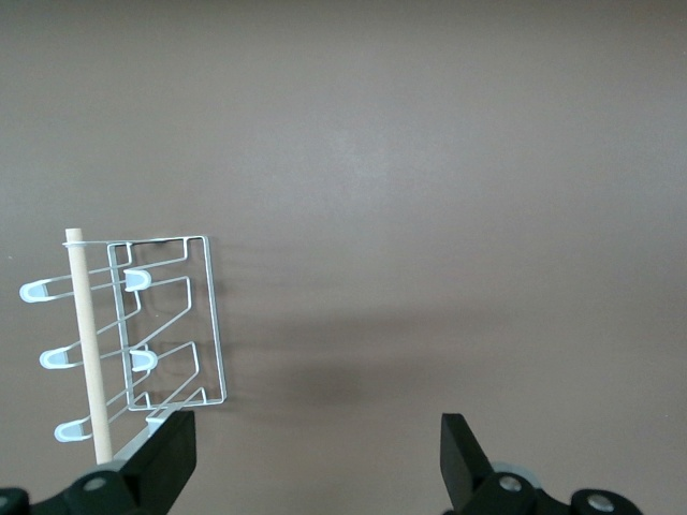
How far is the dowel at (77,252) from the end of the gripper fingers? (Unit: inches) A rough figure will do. About 13 in.
